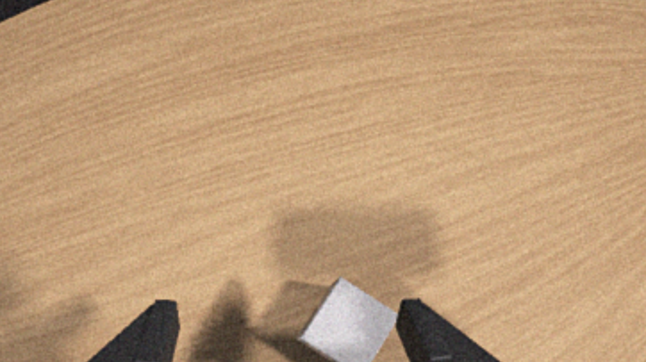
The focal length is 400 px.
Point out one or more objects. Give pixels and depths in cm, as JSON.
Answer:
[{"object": "cube", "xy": [348, 327], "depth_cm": 15.6}]

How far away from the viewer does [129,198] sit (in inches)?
7.69

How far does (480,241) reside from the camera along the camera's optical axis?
21.2 cm

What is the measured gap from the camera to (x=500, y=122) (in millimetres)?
245

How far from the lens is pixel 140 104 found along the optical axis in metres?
0.218

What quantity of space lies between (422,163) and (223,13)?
0.162m

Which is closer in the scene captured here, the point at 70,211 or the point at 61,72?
the point at 70,211

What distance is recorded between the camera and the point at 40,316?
0.164 metres

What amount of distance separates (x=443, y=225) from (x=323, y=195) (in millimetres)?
67

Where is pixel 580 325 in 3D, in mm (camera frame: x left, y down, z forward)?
(-160, 82, 201)

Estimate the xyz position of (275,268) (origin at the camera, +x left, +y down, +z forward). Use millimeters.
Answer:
(23, 43, 192)

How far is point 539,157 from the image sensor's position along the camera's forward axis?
0.240m

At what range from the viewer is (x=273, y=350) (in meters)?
0.177

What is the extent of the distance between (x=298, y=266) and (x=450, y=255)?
8.1 cm

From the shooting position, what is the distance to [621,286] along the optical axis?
21.4cm

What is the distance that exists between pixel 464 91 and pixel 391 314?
158mm
